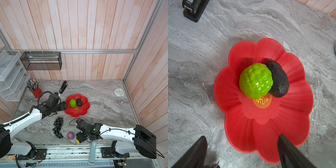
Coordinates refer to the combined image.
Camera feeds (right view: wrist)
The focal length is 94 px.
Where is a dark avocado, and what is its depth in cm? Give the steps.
Location: (279, 78)
Endpoints: (275, 61), (280, 97)
Size in the image = sqrt((280 - 275)**2 + (97 - 61)**2) = 36 px
Physical size ~ 8.4 cm
Depth = focal length * physical size / size in the image = 94 * 8.4 / 36 = 21.9 cm
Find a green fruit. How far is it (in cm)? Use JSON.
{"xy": [255, 80], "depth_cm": 17.9}
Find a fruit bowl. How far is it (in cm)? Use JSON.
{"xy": [263, 131], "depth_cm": 22.8}
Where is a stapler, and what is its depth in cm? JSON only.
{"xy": [193, 8], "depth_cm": 20.1}
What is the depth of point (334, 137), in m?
0.334
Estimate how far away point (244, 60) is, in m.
0.225
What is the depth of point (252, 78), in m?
0.180
